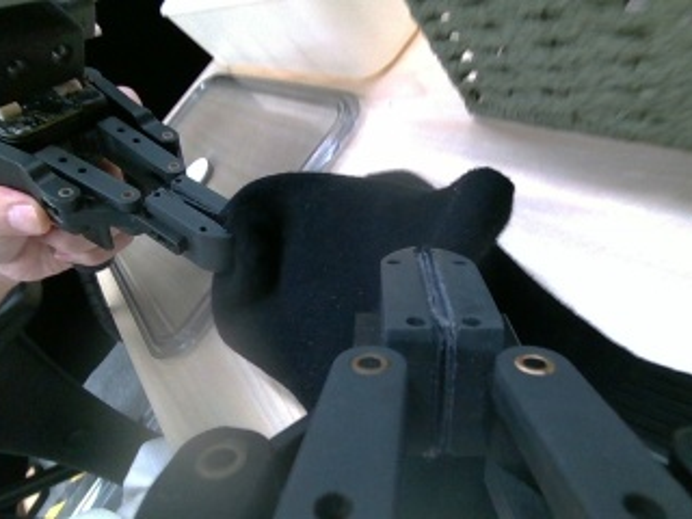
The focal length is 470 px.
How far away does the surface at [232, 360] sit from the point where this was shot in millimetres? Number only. 254
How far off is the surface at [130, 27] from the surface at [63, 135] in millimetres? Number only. 1126
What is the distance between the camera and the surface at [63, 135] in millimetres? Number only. 218
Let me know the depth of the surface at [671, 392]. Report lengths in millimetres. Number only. 96
